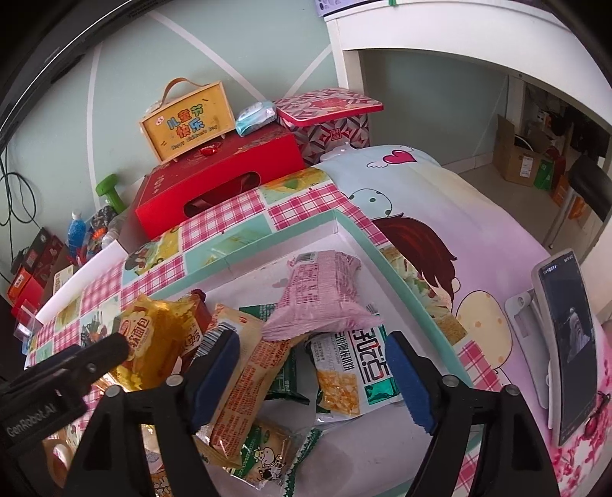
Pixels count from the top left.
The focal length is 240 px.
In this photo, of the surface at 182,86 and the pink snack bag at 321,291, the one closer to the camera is the pink snack bag at 321,291.
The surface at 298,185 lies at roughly 30 cm from the camera.
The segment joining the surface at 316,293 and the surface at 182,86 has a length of 60 cm.
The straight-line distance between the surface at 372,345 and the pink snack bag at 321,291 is 5 cm.
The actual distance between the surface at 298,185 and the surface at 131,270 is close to 28 cm.
